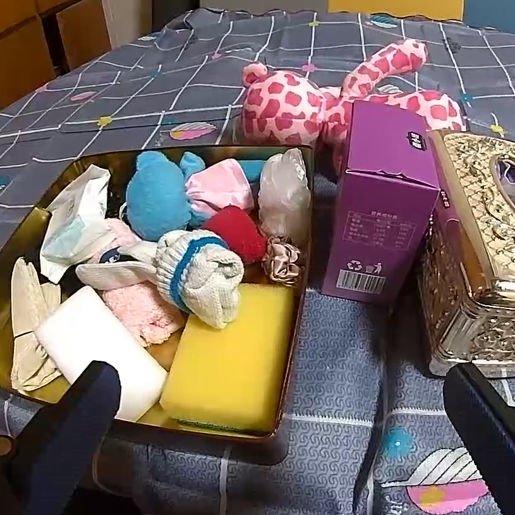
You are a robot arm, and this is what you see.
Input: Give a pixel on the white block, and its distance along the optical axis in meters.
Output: (x=102, y=344), 0.235 m
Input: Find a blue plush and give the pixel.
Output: (x=158, y=203)
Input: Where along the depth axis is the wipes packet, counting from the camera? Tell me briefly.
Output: The wipes packet appears at a camera distance of 0.291 m.
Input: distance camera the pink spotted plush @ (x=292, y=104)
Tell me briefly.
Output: Seen from the camera, the pink spotted plush @ (x=292, y=104) lies at a depth of 0.356 m.
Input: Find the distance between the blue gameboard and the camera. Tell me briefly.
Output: I don't see any blue gameboard in this image.
